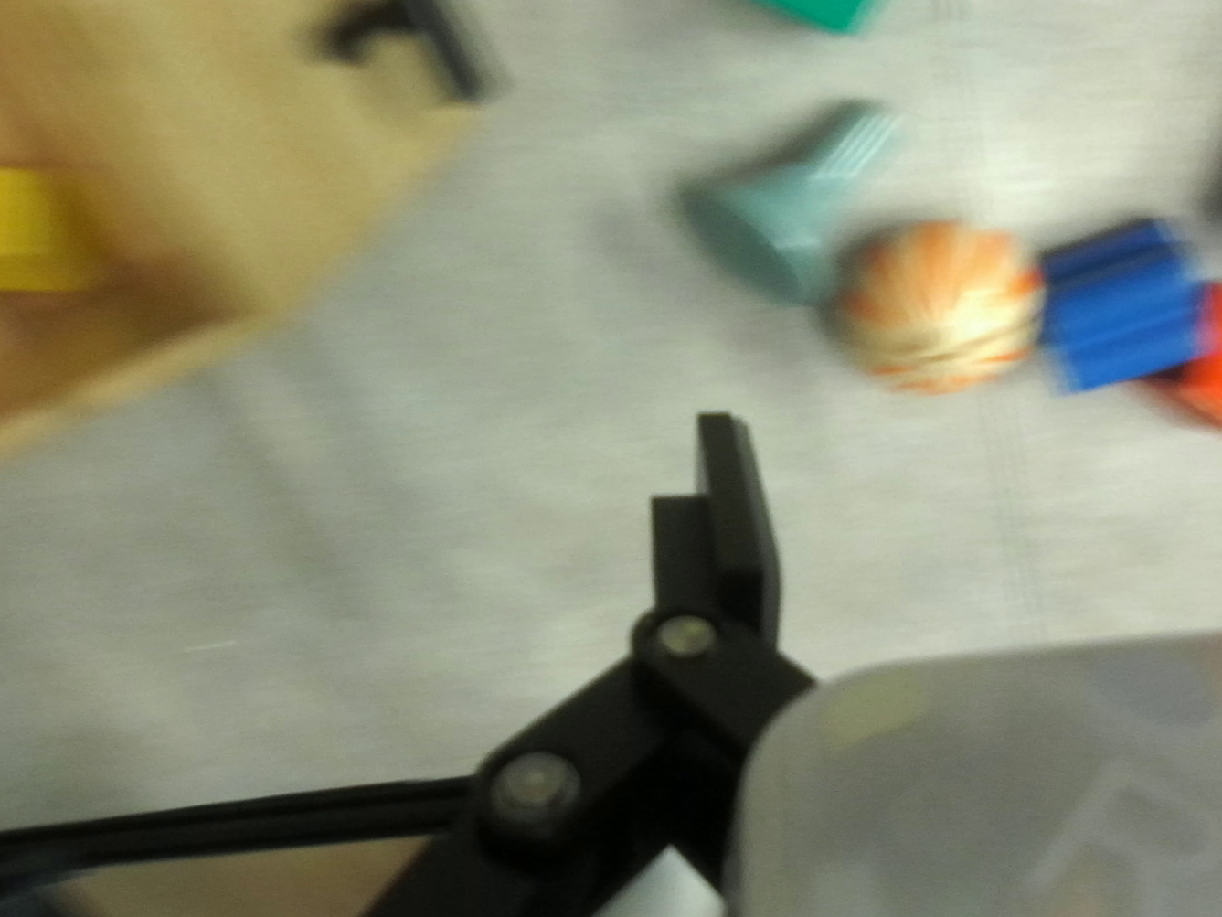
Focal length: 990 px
<question>Check whether the width of the orange-striped ball is under 1.3 inches.
[A] Yes
[B] No</question>
<answer>B</answer>
<question>Depth reading at the orange-striped ball?
[A] 11.1 inches
[B] 24.1 inches
[C] 2.4 inches
[D] 5.1 inches</question>
<answer>A</answer>
